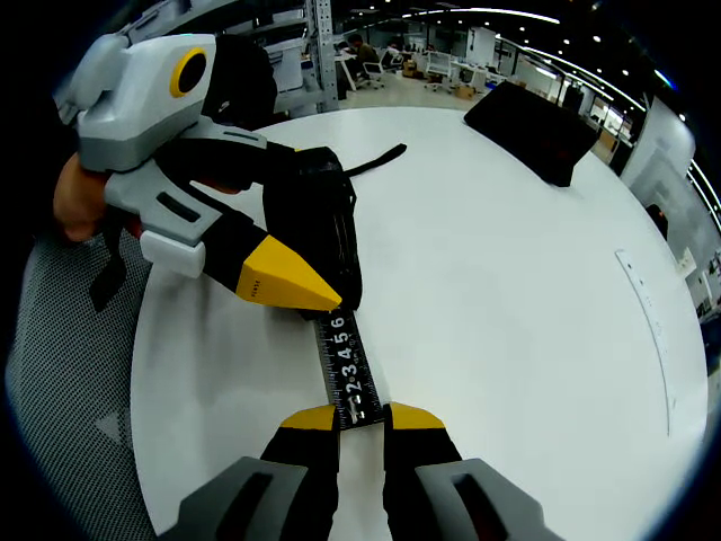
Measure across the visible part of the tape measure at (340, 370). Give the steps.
True size ≈ 2.2 cm
Opposite edges: (324, 375), (366, 362)
Size in pixels = √((366 - 324)² + (375 - 362)²) = 44 px
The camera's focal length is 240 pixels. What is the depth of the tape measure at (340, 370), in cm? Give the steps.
Distance = focal length · true size / size in pixels = 240 · 2.2 / 44 = 12.0 cm
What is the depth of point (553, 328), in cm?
13.9
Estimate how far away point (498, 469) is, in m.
0.096
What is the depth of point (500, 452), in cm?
10.2
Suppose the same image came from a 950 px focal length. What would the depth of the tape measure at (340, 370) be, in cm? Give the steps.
Distance = focal length · true size / size in pixels = 950 · 2.2 / 44 = 47.5 cm
